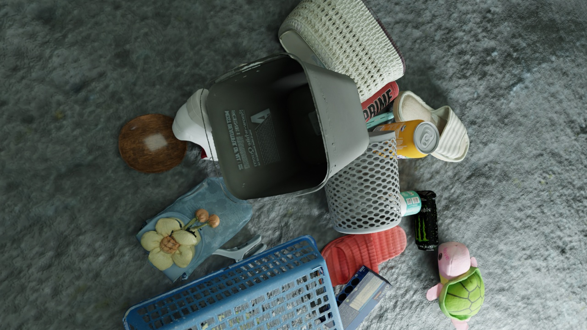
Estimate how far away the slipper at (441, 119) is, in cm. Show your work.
Edge pixels: (400, 94), (466, 155)
Physical span across the view ≈ 21.4 cm
Apparent span = √((466 - 400)² + (155 - 94)²) = 90 px
Focal length ≈ 420 px
Depth = focal length · physical span / apparent span = 420 · 21.4 / 90 = 99.9 cm
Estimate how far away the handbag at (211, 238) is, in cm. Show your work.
Edge pixels: (164, 274), (245, 200)
Physical span across the view ≈ 18.6 cm
Apparent span = √((245 - 164)² + (274 - 200)²) = 110 px
Depth = focal length · physical span / apparent span = 420 · 18.6 / 110 = 71.0 cm
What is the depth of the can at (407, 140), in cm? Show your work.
Edge pixels: (373, 131), (433, 123)
Physical span across the view ≈ 12.9 cm
Apparent span = √((433 - 373)² + (131 - 123)²) = 61 px
Depth = focal length · physical span / apparent span = 420 · 12.9 / 61 = 88.8 cm
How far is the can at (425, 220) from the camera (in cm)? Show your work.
Edge pixels: (424, 190), (427, 250)
Physical span across the view ≈ 14.2 cm
Apparent span = √((427 - 424)² + (250 - 190)²) = 60 px
Depth = focal length · physical span / apparent span = 420 · 14.2 / 60 = 99.4 cm
